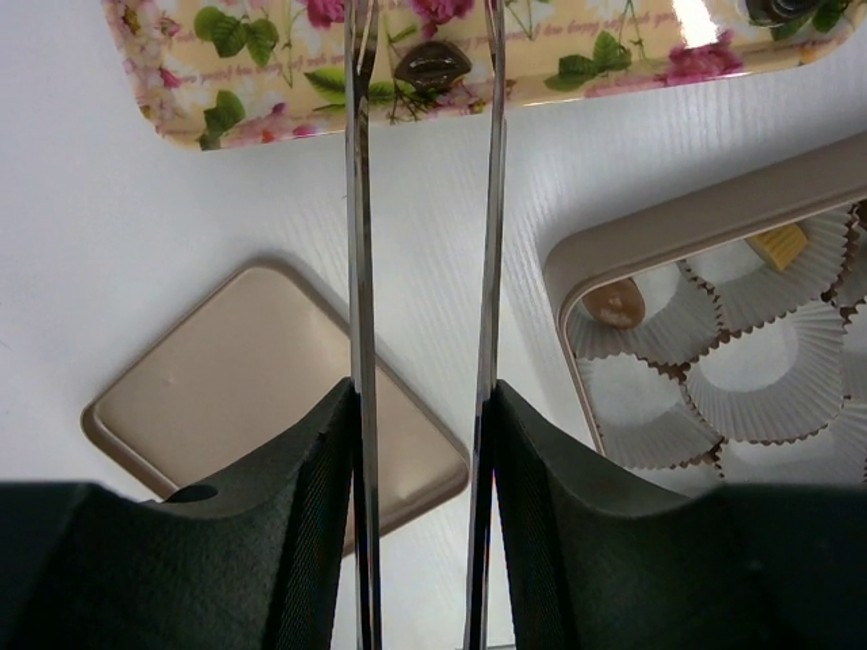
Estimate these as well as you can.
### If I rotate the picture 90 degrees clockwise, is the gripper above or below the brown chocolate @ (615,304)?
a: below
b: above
b

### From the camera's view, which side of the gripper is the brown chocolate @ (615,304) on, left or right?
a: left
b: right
b

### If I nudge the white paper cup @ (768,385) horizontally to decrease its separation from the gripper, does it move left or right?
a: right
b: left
b

